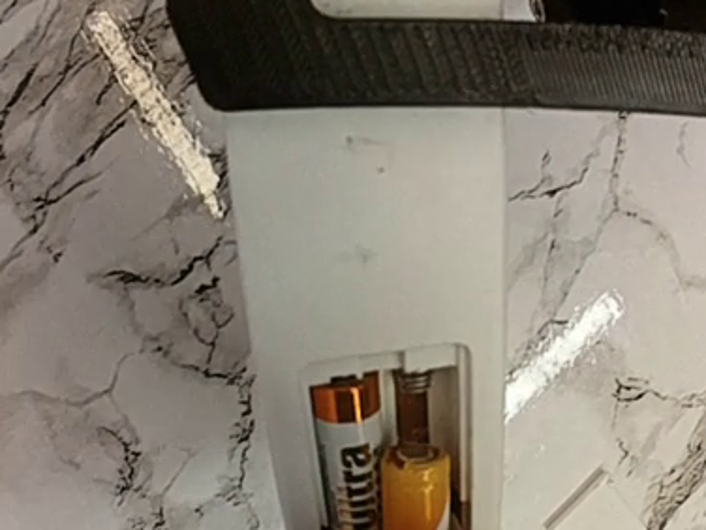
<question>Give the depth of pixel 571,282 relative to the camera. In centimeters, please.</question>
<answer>Approx. 18.1cm.</answer>
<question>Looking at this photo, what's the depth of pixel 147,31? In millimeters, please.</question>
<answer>Approx. 158mm.</answer>
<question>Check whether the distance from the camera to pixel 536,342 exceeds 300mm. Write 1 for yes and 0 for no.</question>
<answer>0</answer>
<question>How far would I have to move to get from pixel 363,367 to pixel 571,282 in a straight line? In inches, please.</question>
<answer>Approx. 4.5in.</answer>
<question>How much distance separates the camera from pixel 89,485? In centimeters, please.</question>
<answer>Approx. 15.6cm.</answer>
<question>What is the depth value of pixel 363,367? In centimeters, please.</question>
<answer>Approx. 8.6cm.</answer>
